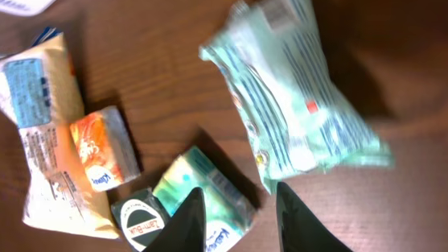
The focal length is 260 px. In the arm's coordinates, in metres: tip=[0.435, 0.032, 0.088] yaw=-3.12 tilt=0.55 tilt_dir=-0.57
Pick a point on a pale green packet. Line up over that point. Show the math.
Pale green packet: pixel (310, 134)
Spot straight below the gripper: (282, 162)
Gap right in the picture ~ 0.014 m
Gap up in the picture ~ 0.018 m
Picture right, in the arm's axes = (cos(yaw), sin(yaw)) = (cos(-3.12), sin(-3.12)) = (-1.000, -0.022)
Picture up, in the arm's axes = (-sin(yaw), cos(yaw)) = (0.022, -1.000)
Move = gap right * picture right + gap up * picture up = 0.014 * (-1.000, -0.022) + 0.018 * (0.022, -1.000) = (-0.014, -0.018) m
Goal = tip + move = (0.435, 0.032) + (-0.014, -0.018) = (0.421, 0.014) m
Length of the move = sqrt((-0.014)**2 + (-0.018)**2) = 0.023 m
Lined up to begin with (within 0.02 m)? 0.023 >= 0.02, so no
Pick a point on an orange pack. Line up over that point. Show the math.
Orange pack: pixel (100, 133)
Spot straight below the gripper: (282, 162)
Gap right in the picture ~ -0.173 m
Gap up in the picture ~ -0.004 m
Picture right, in the arm's axes = (cos(yaw), sin(yaw)) = (cos(-3.12), sin(-3.12)) = (-1.000, -0.022)
Picture up, in the arm's axes = (-sin(yaw), cos(yaw)) = (0.022, -1.000)
Move = gap right * picture right + gap up * picture up = -0.173 * (-1.000, -0.022) + (-0.004) * (0.022, -1.000) = (0.173, 0.008) m
Goal = tip + move = (0.435, 0.032) + (0.173, 0.008) = (0.608, 0.040) m
Length of the move = sqrt(0.173**2 + 0.008**2) = 0.173 m
Lined up to begin with (within 0.02 m)? 0.173 >= 0.02, so no
